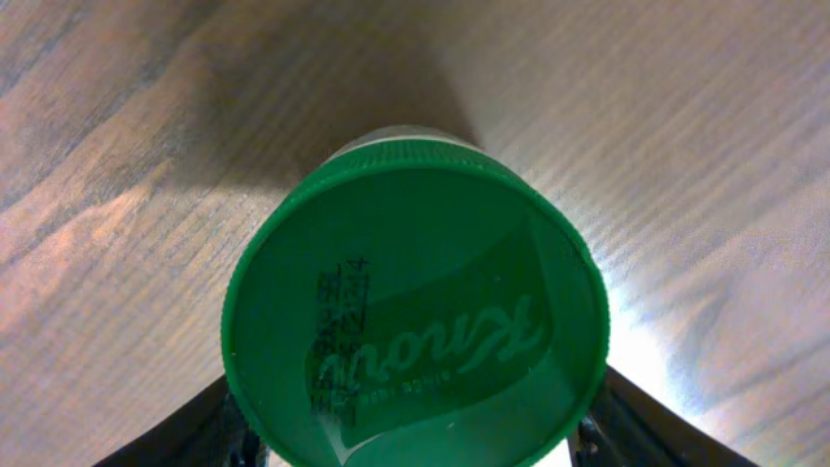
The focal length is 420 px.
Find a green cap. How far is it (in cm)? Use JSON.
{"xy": [416, 311], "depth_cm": 7.6}
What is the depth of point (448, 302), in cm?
7.5
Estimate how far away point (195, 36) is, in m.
0.132
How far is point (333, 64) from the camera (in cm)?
13.6
